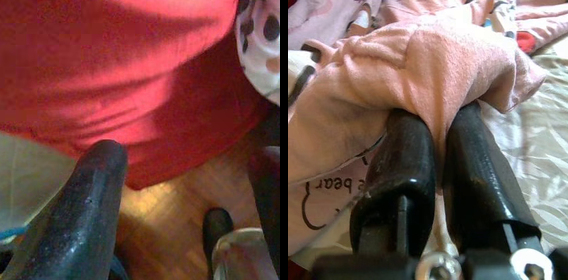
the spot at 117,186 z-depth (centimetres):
8.3
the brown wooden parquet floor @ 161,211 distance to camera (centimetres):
64.6
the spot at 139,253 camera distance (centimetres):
63.8
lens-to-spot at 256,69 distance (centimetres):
26.8
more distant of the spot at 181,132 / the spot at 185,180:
spot at 185,180
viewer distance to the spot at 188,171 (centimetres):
65.7
